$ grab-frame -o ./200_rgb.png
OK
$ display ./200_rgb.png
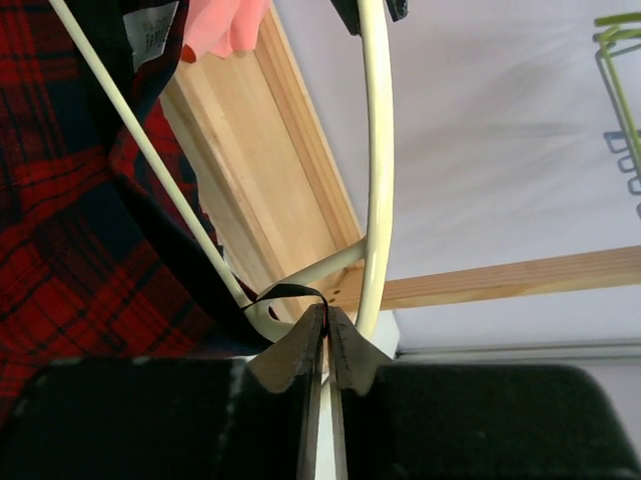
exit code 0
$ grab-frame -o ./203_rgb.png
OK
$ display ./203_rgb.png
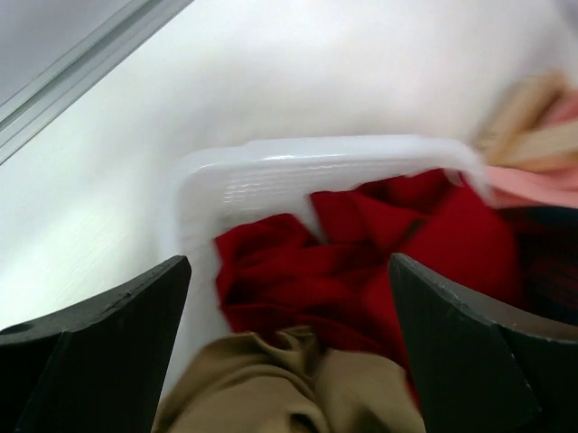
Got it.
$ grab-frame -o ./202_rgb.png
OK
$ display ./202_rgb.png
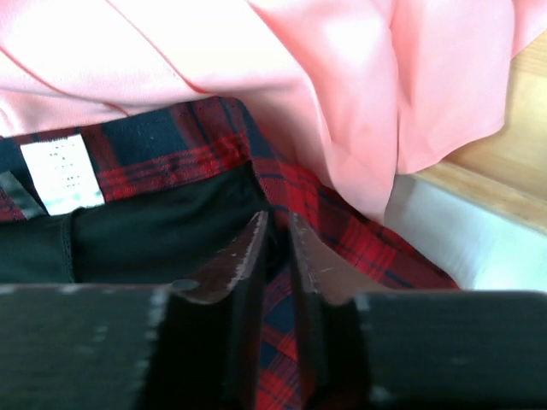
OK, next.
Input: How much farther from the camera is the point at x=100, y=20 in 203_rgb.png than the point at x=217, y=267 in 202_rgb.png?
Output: 0.237 m.
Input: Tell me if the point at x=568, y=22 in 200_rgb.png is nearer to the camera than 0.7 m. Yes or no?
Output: Yes.
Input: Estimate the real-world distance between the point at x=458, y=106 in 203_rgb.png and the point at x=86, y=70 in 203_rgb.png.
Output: 0.390 m.
